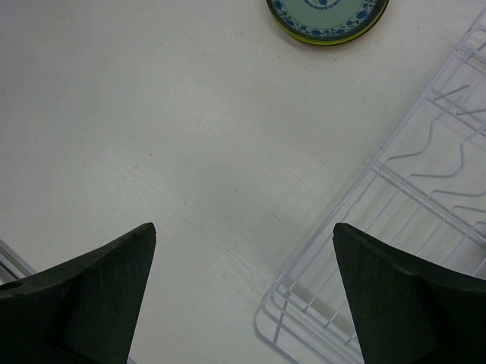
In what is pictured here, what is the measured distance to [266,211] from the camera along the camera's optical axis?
38.2cm

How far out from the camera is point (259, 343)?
37.6cm

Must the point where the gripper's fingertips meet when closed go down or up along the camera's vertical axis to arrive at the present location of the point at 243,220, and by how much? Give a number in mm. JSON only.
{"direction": "down", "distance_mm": 24}

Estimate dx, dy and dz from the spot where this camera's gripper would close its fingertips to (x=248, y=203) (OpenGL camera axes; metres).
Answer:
(0.003, -0.002, -0.237)

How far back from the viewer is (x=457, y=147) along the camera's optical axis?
1.169ft

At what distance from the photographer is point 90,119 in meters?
0.420

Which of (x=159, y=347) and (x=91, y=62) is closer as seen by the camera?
(x=159, y=347)

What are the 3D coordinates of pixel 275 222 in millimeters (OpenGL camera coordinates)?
(36, -49, -380)

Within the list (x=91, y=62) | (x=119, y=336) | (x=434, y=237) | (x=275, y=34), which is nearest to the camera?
(x=119, y=336)

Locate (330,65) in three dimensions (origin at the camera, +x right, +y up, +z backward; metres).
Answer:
(0.107, 0.152, -0.380)

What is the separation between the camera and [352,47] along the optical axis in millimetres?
377

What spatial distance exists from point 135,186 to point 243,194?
150mm

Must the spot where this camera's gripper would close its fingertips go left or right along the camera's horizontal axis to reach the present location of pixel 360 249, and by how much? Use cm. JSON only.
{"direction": "right", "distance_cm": 4.5}

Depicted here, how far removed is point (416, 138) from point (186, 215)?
305mm

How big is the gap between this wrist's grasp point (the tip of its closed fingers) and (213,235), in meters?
0.249

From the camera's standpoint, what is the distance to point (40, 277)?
8.5cm

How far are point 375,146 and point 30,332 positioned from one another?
376 millimetres

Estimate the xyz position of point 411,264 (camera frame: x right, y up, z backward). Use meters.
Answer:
(0.050, -0.024, -0.090)

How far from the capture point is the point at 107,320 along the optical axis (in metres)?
0.098

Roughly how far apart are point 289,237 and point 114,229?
0.237m

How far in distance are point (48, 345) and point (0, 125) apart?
503mm

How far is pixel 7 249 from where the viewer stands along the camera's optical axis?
427 millimetres

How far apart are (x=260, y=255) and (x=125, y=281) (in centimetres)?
28.1

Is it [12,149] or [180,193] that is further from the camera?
[12,149]

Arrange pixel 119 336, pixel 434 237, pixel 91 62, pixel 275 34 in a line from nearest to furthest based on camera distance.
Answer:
1. pixel 119 336
2. pixel 434 237
3. pixel 275 34
4. pixel 91 62

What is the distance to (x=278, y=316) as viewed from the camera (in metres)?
0.376
